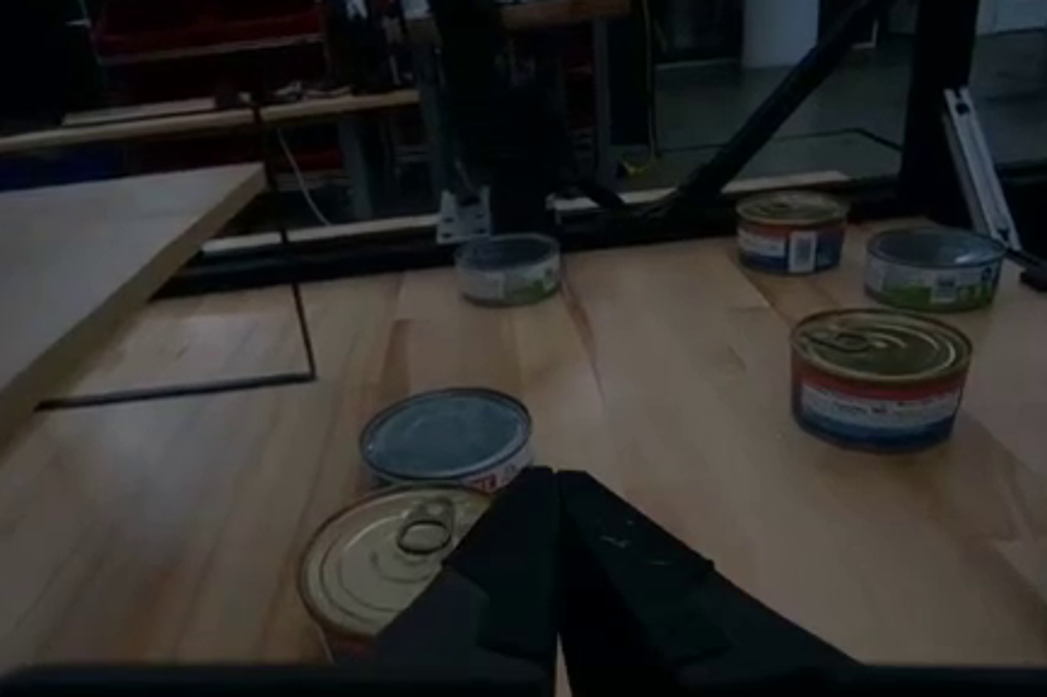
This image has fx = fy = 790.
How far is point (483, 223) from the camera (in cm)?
73.1
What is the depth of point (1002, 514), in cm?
33.7
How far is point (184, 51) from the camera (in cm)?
319.5
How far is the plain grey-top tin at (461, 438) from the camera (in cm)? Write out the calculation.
Actual size ≈ 8.4 cm
Endpoints: (365, 431), (529, 443)
Size in the image = √((529 − 365)² + (443 − 431)²) = 164 px
Depth = focal length × actual size ÷ size in the image = 790 × 8.4 ÷ 164 = 40.5 cm
